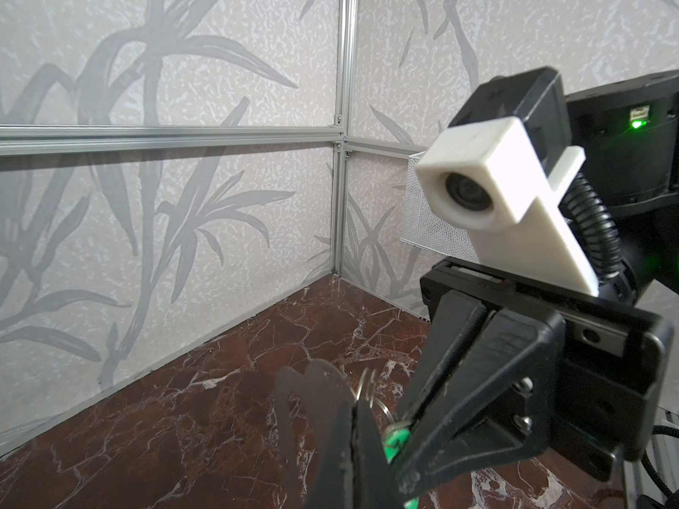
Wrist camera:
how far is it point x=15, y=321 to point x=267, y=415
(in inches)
Approximately 14.8 in

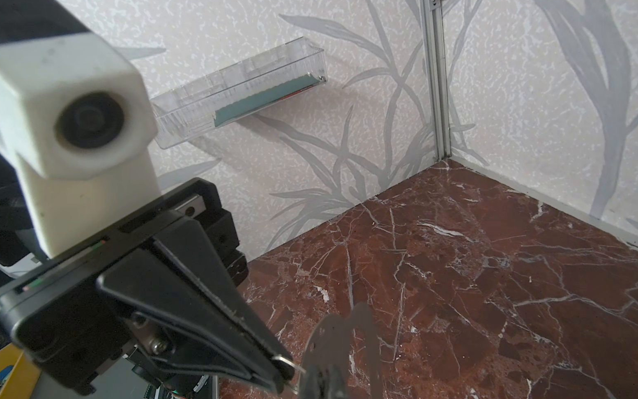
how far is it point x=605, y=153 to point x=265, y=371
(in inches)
Approximately 24.6 in

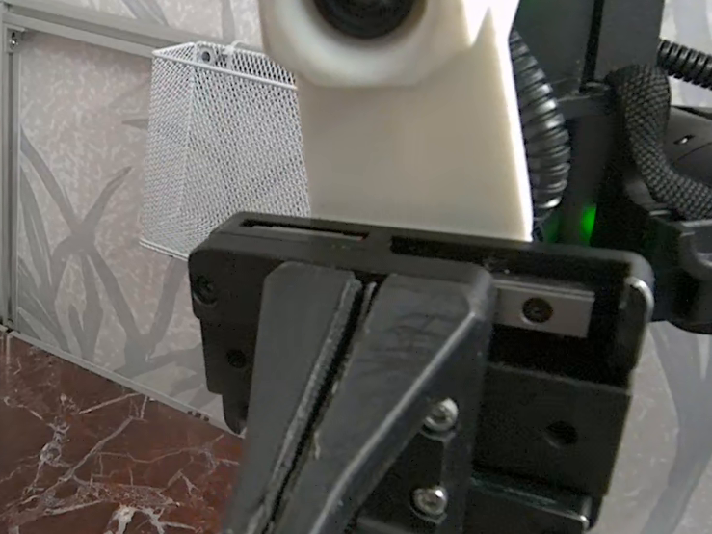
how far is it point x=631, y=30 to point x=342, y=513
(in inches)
Approximately 6.5 in

